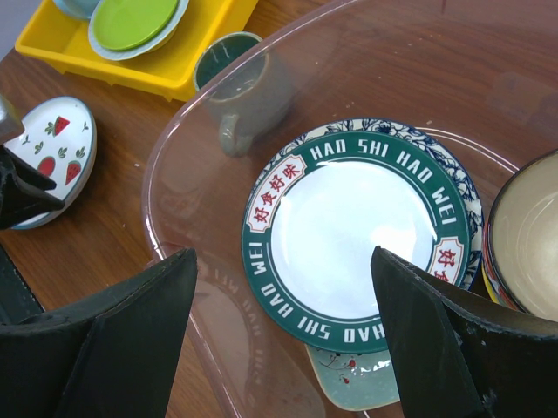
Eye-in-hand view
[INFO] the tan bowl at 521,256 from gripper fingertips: 6.8in
